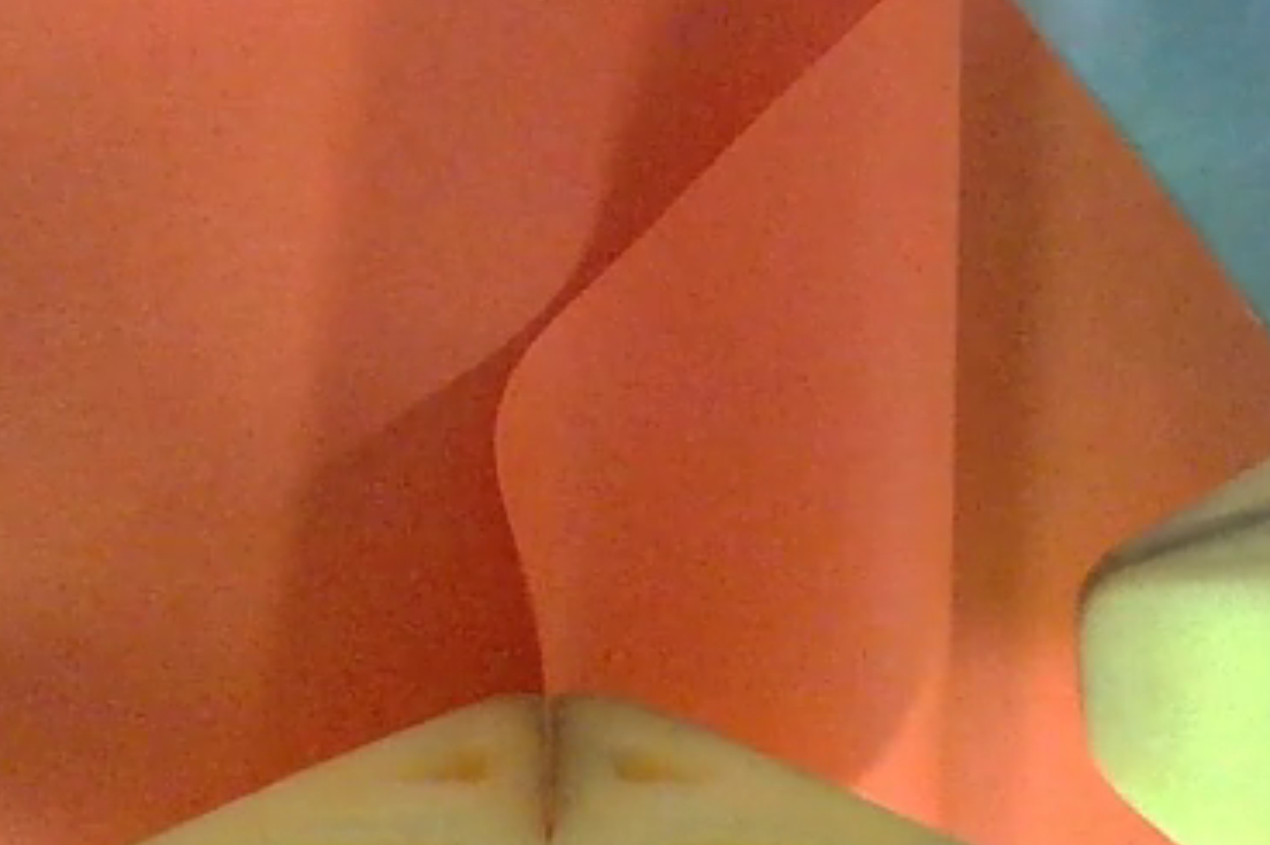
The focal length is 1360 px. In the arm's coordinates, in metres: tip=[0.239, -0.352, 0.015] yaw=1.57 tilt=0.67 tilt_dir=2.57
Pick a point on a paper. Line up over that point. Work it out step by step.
Paper: pixel (53, 125)
Going straight down, the gripper lands at: (550, 684)
Error right in the image ≈ -0.034 m
Error up in the image ≈ 0.038 m
Image right, in the arm's axes = (cos(yaw), sin(yaw)) = (cos(1.57), sin(1.57)) = (0.001, 1.000)
Image up, in the arm's axes = (-sin(yaw), cos(yaw)) = (-1.000, 0.001)
Move = error right · image right + error up · image up = -0.034 · (0.001, 1.000) + 0.038 · (-1.000, 0.001) = (-0.038, -0.034) m
Goal = tip + move = (0.239, -0.352) + (-0.038, -0.034) = (0.201, -0.386) m
Length of the move = √((-0.038)² + (-0.034)²) = 0.051 m
Lined up to begin with (within 0.02 m)? 0.051 ≥ 0.02, so no
